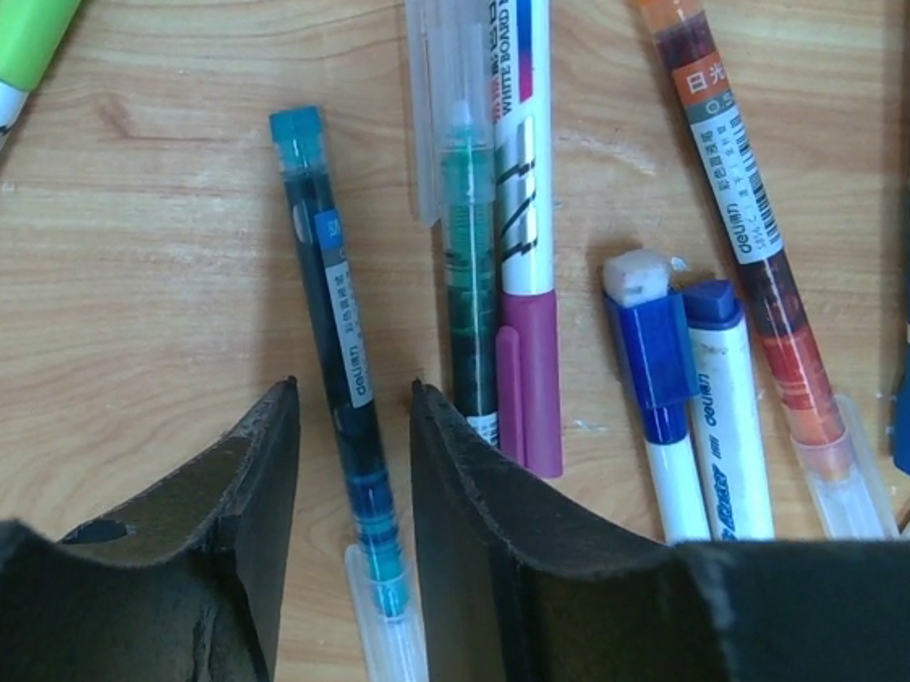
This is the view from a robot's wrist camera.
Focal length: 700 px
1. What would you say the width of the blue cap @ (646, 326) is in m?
0.013 m
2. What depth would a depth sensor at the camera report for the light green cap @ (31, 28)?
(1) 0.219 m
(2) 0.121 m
2
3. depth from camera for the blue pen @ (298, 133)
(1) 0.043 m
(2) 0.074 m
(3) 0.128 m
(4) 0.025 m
3
